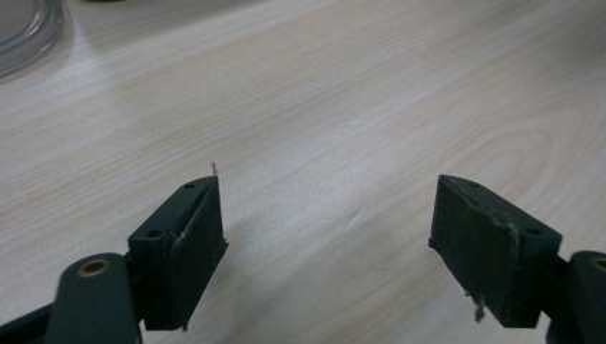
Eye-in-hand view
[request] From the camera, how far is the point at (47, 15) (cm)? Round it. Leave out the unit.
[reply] 15
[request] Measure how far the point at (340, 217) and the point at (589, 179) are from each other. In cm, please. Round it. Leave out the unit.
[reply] 12
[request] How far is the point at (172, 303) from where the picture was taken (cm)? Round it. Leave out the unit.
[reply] 6
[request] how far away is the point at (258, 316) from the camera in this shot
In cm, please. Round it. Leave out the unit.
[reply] 10
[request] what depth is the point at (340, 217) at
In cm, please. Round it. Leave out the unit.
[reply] 12
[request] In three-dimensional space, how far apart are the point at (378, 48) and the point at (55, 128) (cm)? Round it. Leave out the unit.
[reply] 16
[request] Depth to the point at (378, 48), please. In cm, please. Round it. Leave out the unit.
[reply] 17
